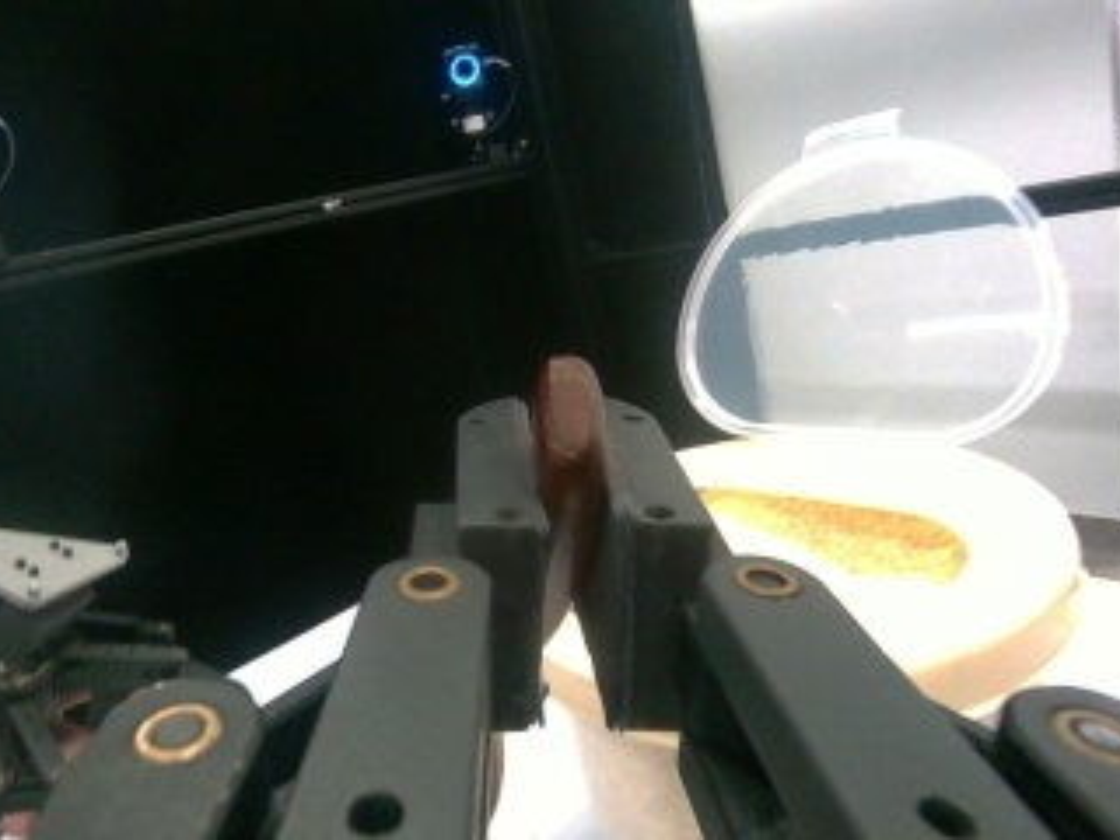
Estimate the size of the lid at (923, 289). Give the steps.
Real size ~ 15.8 cm
Endpoints: (693, 280), (1067, 296)
Size in the image = sqrt((1067 - 693)**2 + (296 - 280)**2) = 374 px
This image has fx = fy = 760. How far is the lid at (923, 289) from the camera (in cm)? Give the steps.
Distance from the camera = focal length * real size / size in the image = 760 * 15.8 / 374 = 32.1 cm
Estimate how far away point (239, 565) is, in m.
1.264
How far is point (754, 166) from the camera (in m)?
1.802
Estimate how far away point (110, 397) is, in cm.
111.7
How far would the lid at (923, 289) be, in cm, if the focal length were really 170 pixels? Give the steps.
Distance from the camera = focal length * real size / size in the image = 170 * 15.8 / 374 = 7.2 cm
